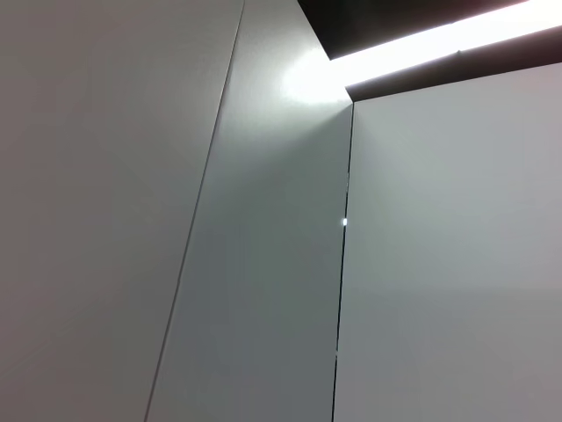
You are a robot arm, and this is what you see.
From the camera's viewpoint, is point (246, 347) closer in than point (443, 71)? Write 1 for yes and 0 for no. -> 1
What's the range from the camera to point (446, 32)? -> Looks like 98.6 inches.
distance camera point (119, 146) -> I'd estimate 19.2 inches.
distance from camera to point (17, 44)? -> The camera is 16.1 inches from point (17, 44).
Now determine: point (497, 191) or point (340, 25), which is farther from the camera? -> Point (340, 25).
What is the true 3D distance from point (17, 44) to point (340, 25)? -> I'd say 108.6 inches.
